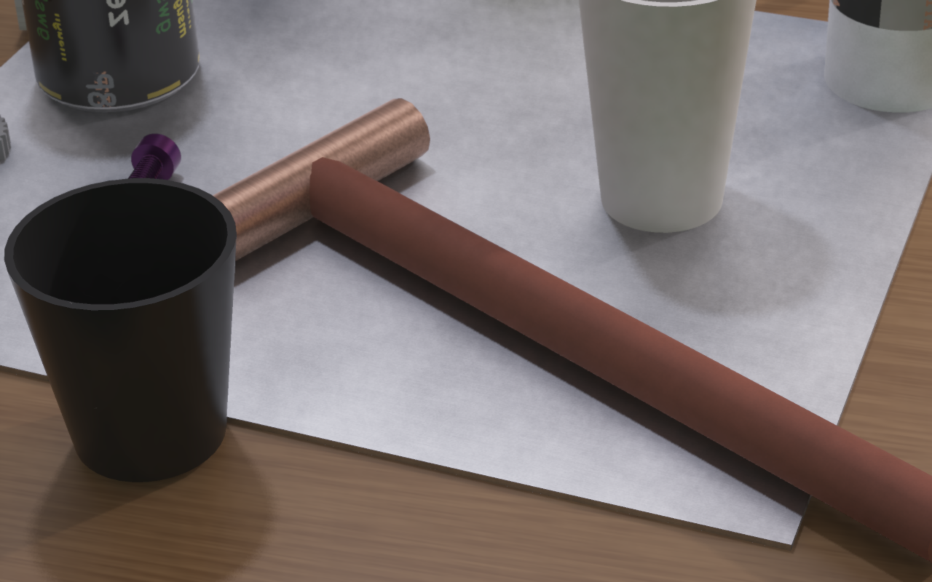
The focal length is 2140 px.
I'd like to know which is nearer the camera: the surface at (98, 466) or the surface at (373, 141).
Options: the surface at (373, 141) | the surface at (98, 466)
the surface at (98, 466)
How far from the camera would you say the cup at (137, 354) is?
Options: 24.8cm | 69.8cm | 41.6cm | 14.8cm
69.8cm
How much distance separates the camera from the hammer at (571, 320)?
Options: 146.7cm | 77.1cm
77.1cm
